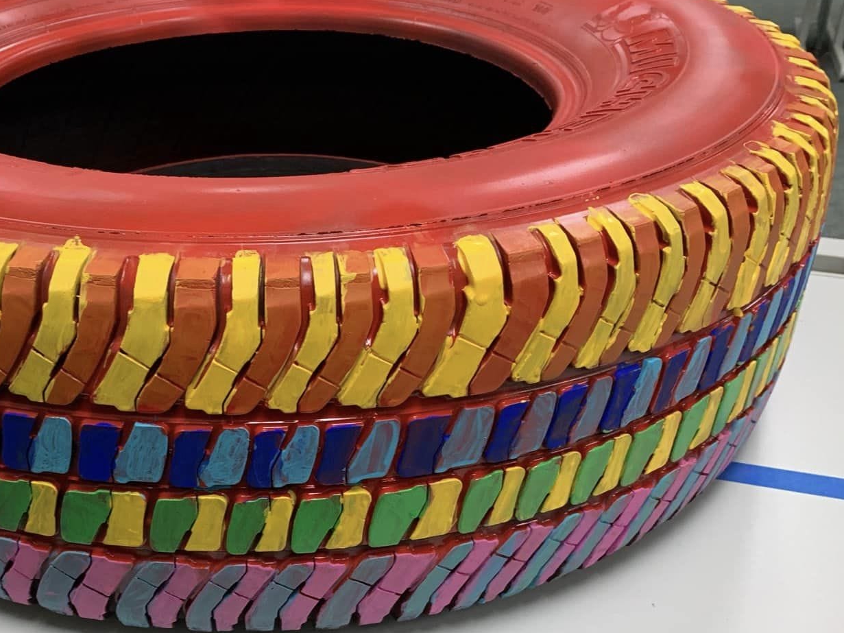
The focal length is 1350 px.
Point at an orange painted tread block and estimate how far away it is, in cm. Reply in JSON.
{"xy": [520, 304], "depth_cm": 61.0}
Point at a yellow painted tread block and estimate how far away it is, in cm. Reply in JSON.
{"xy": [231, 339], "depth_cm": 60.2}
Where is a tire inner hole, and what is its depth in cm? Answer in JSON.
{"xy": [259, 108], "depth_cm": 115.9}
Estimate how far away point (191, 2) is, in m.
1.075
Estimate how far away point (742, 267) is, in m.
0.670
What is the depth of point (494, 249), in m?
0.613
